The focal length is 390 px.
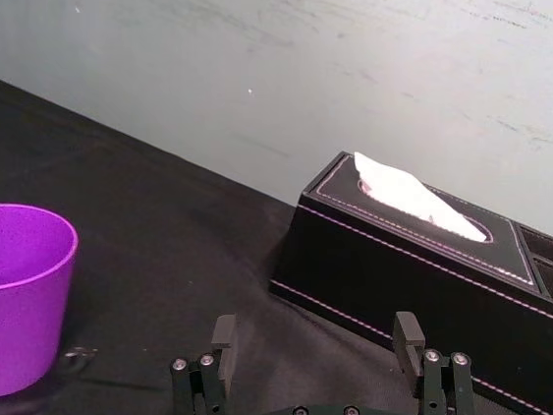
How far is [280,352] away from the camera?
0.27m

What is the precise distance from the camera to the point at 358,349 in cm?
28.7

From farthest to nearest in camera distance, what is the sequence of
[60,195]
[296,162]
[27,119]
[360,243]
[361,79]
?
[296,162]
[361,79]
[27,119]
[60,195]
[360,243]

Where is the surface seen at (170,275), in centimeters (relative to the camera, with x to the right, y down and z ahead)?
(-8.3, 5.3, 30.6)

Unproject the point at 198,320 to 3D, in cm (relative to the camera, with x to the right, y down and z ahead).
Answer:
(-5.5, 7.9, 27.5)

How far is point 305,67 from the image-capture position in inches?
25.67

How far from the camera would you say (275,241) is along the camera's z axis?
0.38 meters

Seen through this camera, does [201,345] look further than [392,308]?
No

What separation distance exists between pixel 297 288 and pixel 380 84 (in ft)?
1.42

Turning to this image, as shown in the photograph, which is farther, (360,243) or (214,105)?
(214,105)

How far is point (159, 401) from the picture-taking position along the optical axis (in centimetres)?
21.7

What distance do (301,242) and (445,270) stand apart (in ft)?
0.34

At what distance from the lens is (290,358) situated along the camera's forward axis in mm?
266

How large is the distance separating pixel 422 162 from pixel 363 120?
12.1 centimetres

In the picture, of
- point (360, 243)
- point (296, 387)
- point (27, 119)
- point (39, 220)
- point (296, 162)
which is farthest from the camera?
point (296, 162)

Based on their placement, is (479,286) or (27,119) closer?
(479,286)

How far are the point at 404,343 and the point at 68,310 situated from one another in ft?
0.69

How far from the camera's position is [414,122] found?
0.62 m

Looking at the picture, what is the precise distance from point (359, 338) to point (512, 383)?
11.0 cm

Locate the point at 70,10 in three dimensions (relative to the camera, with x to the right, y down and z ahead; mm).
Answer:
(-417, -399, 793)

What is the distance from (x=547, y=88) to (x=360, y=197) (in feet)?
1.41

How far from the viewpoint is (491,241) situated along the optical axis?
0.29 meters

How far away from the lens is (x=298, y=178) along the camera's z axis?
73.0 cm
